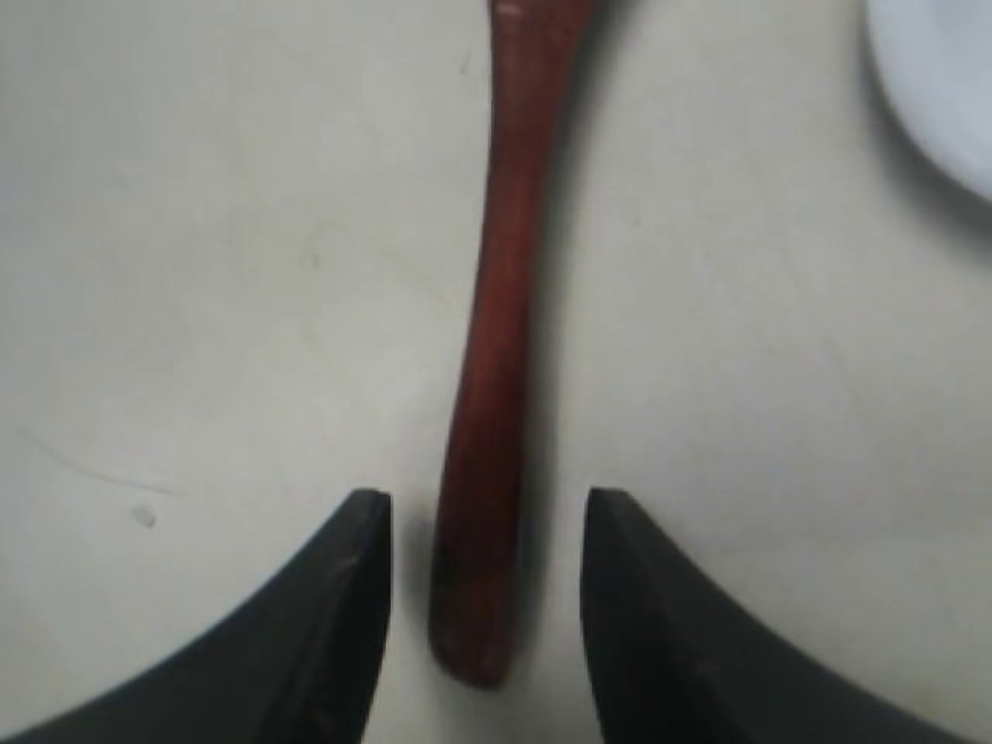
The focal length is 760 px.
Q1. image from the wrist: is it up or down to get on the dark reddish-brown spoon at pixel (x=535, y=31)
A1. up

Q2. What's the remaining forward stroke to the dark reddish-brown spoon at pixel (x=535, y=31)?
A2. 5 mm

Q3. Sideways distance, fingertips to the dark reddish-brown spoon at pixel (x=535, y=31)?
A3. right 6 mm

